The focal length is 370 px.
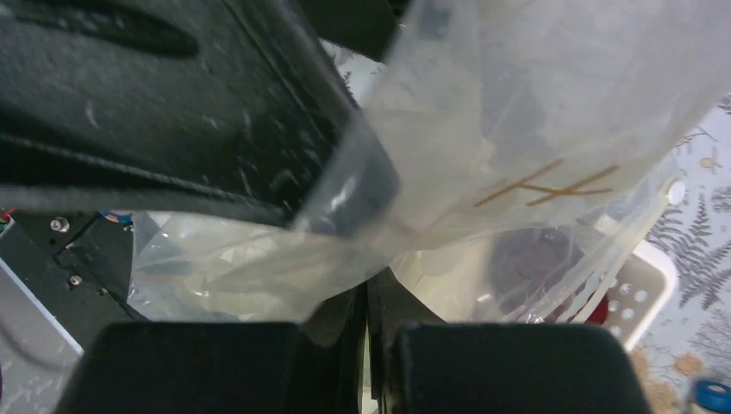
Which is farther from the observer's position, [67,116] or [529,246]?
[529,246]

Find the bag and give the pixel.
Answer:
[517,129]

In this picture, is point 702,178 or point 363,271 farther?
point 702,178

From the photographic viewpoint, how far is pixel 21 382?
0.363 metres

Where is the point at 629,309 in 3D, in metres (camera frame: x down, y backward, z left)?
(0.066, -0.250, -0.177)

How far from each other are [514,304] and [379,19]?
26.9 centimetres

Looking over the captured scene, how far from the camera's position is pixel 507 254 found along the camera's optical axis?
319 mm

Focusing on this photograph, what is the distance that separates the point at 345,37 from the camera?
0.428ft

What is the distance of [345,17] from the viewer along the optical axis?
126 mm

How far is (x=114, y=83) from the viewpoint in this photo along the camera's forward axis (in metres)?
0.046

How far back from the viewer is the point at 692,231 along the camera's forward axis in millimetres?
310

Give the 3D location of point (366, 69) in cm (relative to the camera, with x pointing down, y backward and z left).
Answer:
(-12.2, -32.1, 0.2)

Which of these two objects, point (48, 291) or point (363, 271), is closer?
point (363, 271)

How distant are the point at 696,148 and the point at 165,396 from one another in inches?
15.92

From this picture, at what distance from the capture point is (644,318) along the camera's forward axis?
23.7cm

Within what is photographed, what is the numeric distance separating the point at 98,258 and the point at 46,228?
0.056 m

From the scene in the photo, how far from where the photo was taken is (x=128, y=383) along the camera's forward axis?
30 mm
